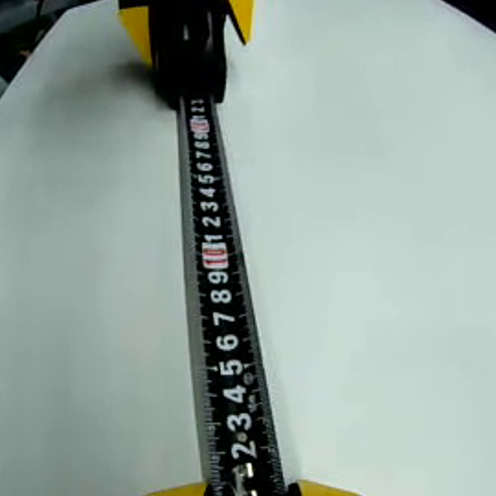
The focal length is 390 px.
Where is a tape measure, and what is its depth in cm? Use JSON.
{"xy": [245, 476], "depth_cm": 11.5}
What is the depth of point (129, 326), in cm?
15.7
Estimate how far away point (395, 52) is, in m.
0.262
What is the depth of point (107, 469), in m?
0.128
